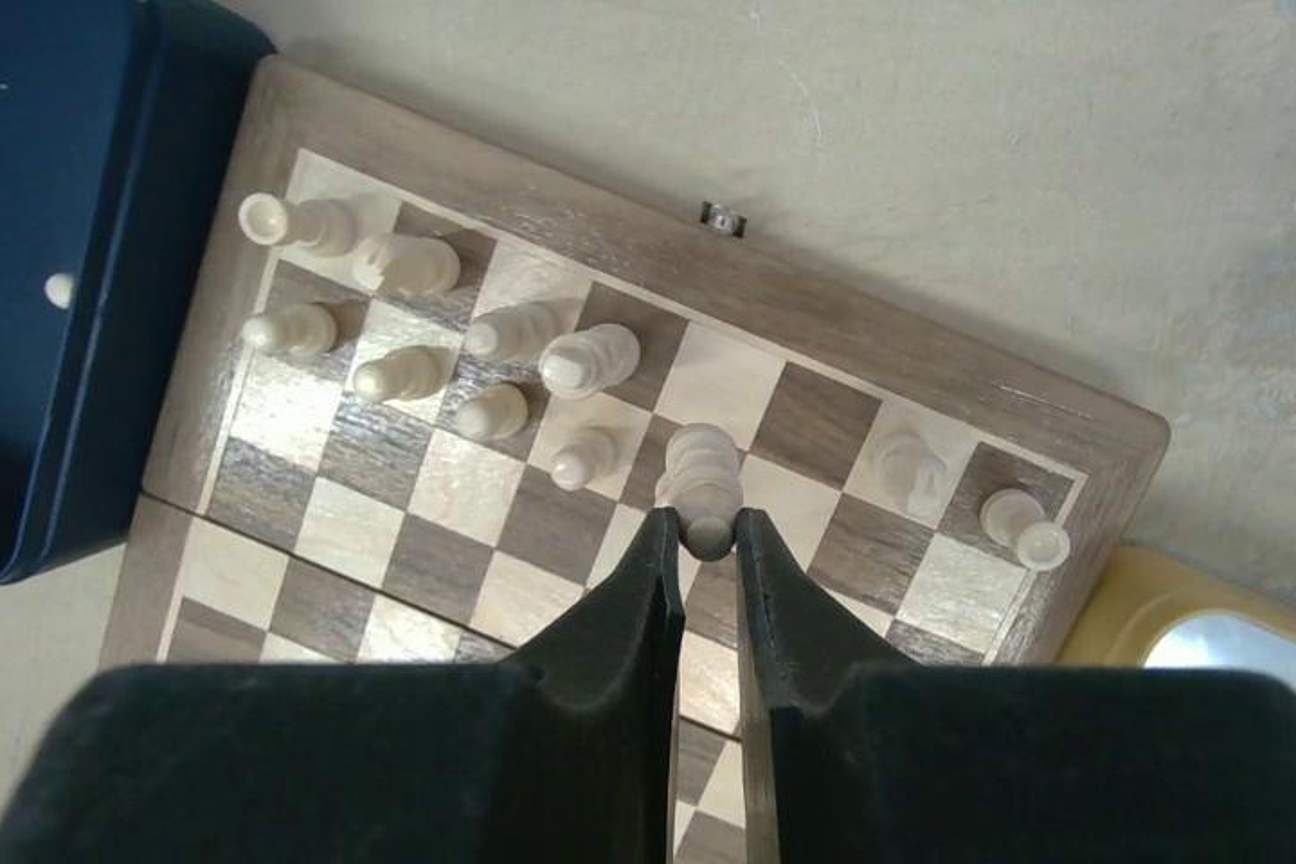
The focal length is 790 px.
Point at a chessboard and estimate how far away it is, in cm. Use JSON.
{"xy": [351, 535], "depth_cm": 24.8}
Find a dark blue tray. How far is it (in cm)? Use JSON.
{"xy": [90, 85], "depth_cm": 25.1}
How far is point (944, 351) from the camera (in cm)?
22.6
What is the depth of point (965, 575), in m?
0.237
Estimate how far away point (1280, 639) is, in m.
0.203
